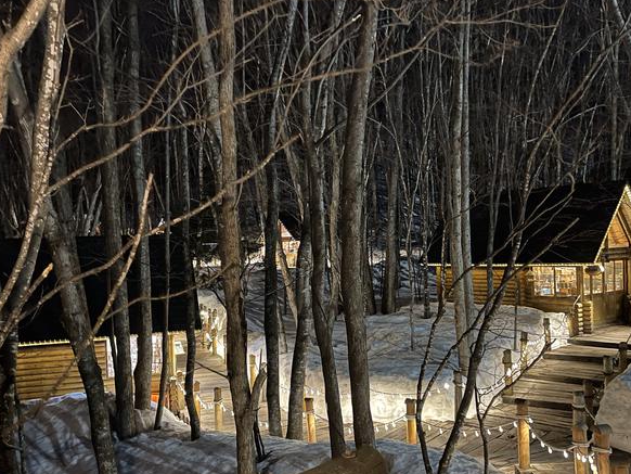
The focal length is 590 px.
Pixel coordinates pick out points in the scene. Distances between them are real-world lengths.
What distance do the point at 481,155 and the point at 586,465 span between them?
20.5 metres

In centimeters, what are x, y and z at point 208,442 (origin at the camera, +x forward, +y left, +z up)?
(947, 173, -332)

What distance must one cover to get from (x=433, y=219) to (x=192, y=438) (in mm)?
21542

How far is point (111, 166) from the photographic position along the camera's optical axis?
9.27m

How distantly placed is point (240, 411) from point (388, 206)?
16772 millimetres

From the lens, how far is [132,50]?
9309 millimetres

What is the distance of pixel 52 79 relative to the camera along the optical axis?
2893 mm

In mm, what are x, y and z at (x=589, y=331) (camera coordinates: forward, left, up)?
(18218, -8497, -2933)

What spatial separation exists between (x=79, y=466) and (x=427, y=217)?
15.2 m

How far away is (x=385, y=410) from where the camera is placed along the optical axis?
13733mm

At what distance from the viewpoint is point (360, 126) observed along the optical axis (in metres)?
6.27

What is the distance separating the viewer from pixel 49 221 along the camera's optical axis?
582 cm

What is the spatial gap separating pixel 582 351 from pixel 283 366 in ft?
26.7

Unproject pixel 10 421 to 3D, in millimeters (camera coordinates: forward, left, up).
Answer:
(4808, 2495, -1509)

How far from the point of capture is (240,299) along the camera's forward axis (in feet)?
20.5

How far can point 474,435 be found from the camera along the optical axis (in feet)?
36.6

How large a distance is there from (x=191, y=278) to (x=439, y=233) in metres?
13.6

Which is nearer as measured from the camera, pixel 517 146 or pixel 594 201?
pixel 594 201

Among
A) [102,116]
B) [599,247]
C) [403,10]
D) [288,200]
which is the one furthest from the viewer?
[288,200]

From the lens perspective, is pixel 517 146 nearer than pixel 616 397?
No

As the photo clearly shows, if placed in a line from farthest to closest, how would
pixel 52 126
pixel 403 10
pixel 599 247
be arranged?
pixel 599 247
pixel 403 10
pixel 52 126

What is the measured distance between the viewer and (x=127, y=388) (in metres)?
10.1

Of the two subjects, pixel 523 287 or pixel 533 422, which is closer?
pixel 533 422
